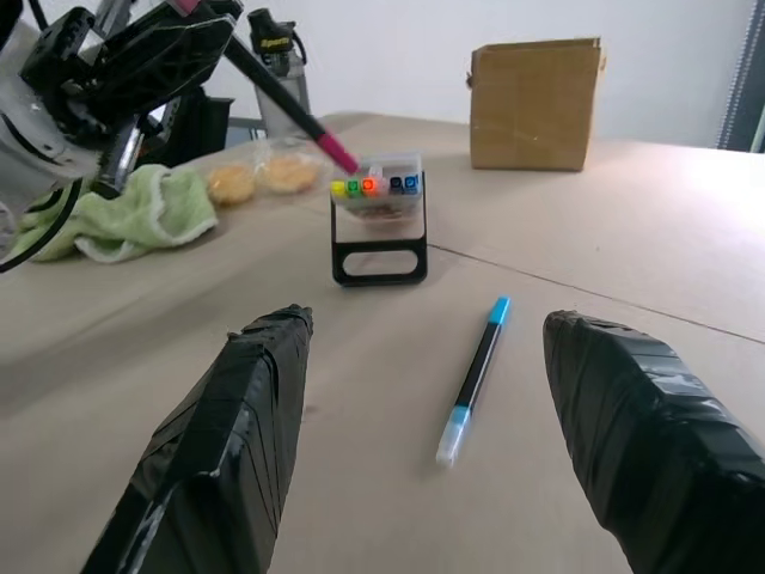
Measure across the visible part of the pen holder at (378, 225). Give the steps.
Real size ≈ 11.0 cm
Opposite edges: (376, 155), (381, 285)
Size in pixels = √((381 − 376)² + (285 − 155)²) = 130 px
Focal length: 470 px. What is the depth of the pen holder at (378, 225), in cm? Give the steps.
Depth = focal length × real size ÷ size in pixels = 470 × 11.0 ÷ 130 = 39.8 cm
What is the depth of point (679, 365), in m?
0.07
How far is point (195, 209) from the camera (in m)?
0.50
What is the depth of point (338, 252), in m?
0.39
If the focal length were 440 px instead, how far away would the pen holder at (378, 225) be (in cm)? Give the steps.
Depth = focal length × real size ÷ size in pixels = 440 × 11.0 ÷ 130 = 37.2 cm
